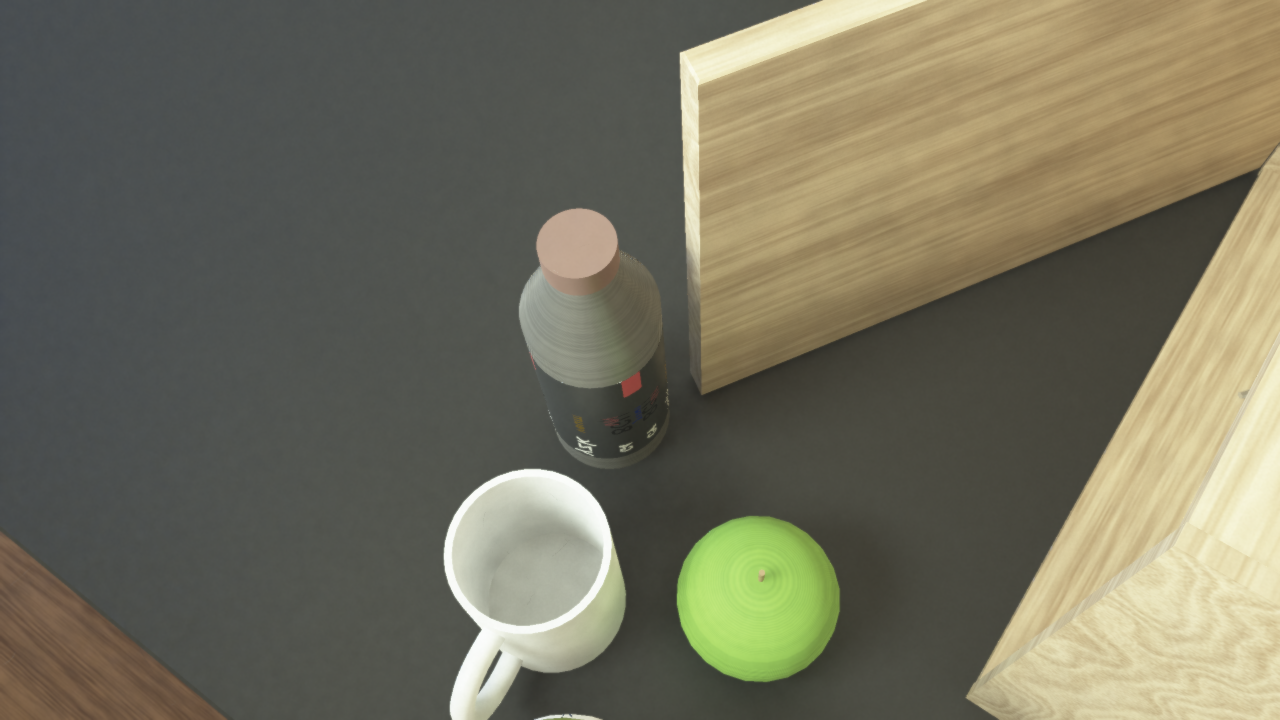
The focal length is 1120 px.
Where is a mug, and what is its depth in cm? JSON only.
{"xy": [530, 578], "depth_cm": 52.3}
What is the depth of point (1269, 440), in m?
0.284
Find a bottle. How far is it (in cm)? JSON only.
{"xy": [596, 342], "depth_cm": 43.6}
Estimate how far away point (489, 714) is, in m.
0.471
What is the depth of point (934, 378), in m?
0.559
